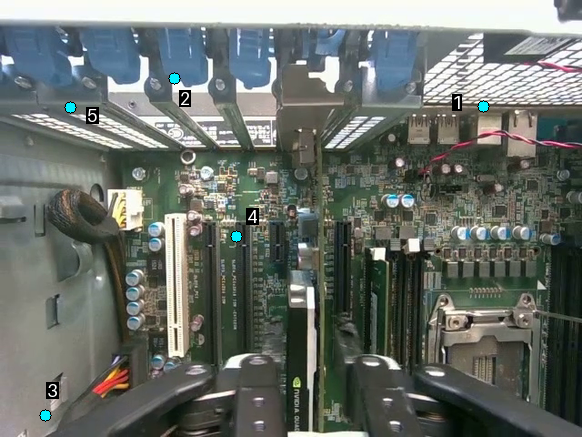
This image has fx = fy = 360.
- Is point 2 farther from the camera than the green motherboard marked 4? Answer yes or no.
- No
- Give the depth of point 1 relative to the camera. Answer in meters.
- 0.191 m
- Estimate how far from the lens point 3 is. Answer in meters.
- 0.157 m
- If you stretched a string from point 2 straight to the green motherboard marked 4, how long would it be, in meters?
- 0.128 m
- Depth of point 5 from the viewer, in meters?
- 0.116 m
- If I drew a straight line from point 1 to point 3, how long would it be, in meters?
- 0.261 m
